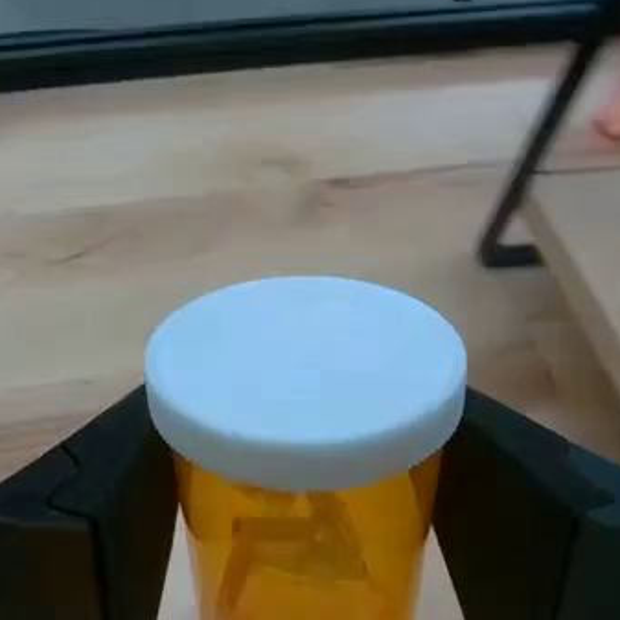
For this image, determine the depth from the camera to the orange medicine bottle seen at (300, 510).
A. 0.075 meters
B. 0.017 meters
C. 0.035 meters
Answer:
A
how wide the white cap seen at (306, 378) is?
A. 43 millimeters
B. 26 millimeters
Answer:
A
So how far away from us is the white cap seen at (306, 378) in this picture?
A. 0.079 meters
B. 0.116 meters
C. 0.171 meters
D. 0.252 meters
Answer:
A
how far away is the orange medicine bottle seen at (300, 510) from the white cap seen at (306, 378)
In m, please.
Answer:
0.017 meters.
